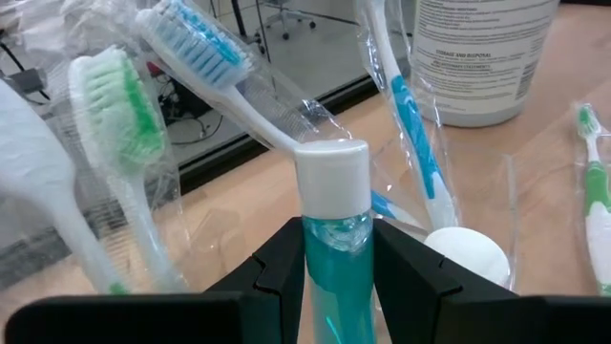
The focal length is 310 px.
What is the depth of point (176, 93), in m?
2.266
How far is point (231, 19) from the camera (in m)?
2.984
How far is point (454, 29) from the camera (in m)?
0.235
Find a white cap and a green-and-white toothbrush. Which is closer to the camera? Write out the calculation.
White cap: at (331, 161), depth ≈ 8.6 cm
Green-and-white toothbrush: at (588, 125), depth ≈ 24.4 cm
Compare the depths: 8.6 < 24.4
Closer to the camera: white cap
